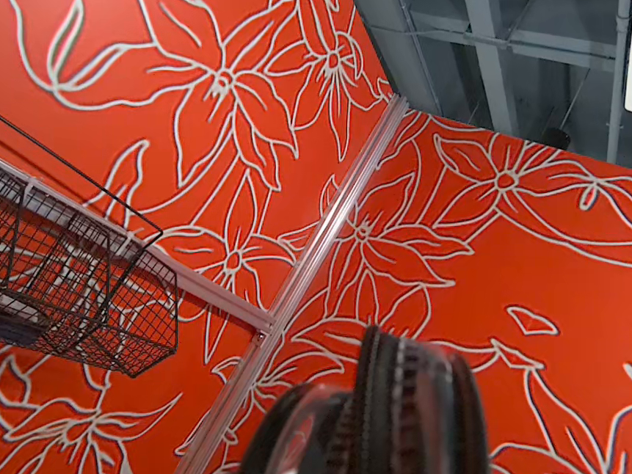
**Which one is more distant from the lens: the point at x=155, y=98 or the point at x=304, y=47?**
point at x=304, y=47

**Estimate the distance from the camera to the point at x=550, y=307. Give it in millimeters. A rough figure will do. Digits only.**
809

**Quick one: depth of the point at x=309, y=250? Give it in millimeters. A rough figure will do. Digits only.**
1044

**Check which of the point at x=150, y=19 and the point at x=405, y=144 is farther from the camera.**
point at x=405, y=144

